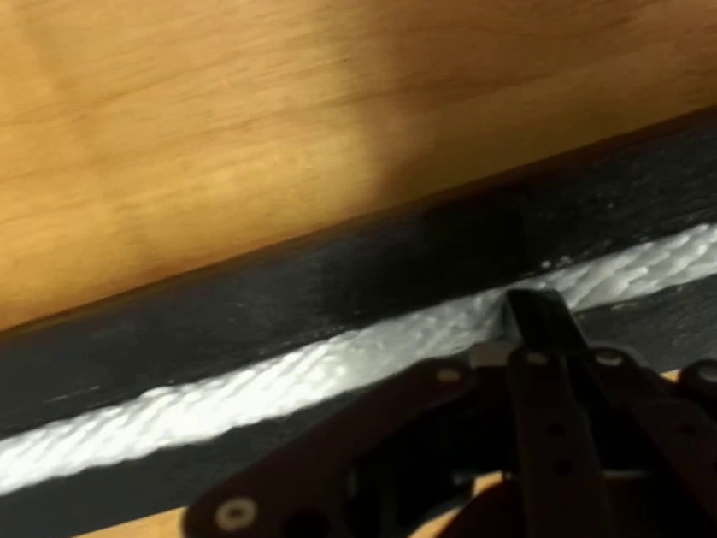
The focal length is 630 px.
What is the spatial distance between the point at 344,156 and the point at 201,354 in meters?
0.079

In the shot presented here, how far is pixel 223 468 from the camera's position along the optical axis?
0.194 metres

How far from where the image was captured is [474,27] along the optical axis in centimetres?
19.3

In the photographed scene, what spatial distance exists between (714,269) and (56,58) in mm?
208

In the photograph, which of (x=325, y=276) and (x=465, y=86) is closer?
(x=325, y=276)

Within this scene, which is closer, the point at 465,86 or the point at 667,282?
the point at 667,282

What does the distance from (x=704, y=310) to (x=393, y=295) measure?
0.086 metres

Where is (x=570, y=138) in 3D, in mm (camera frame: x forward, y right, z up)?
(202, 70, 43)

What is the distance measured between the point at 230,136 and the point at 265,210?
0.027m

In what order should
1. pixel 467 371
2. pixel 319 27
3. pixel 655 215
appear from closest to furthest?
pixel 467 371 → pixel 655 215 → pixel 319 27

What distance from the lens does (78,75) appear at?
8.32 inches

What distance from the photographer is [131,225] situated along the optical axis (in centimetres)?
22.9

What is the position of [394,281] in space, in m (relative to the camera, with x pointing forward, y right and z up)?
(0.169, 0.010, -0.003)

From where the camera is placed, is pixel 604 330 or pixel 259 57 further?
pixel 259 57

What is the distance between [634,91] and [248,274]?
0.439ft

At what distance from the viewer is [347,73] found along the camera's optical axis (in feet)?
0.662

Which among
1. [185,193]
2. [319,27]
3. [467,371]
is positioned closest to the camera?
[467,371]

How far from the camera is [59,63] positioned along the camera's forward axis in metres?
0.211

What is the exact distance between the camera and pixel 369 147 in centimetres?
21.0

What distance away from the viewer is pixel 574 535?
7.1 cm

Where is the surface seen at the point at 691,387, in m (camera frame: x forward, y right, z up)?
(0.113, 0.063, -0.022)

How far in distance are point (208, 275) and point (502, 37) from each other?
4.52 inches

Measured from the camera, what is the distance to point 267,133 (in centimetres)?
21.2
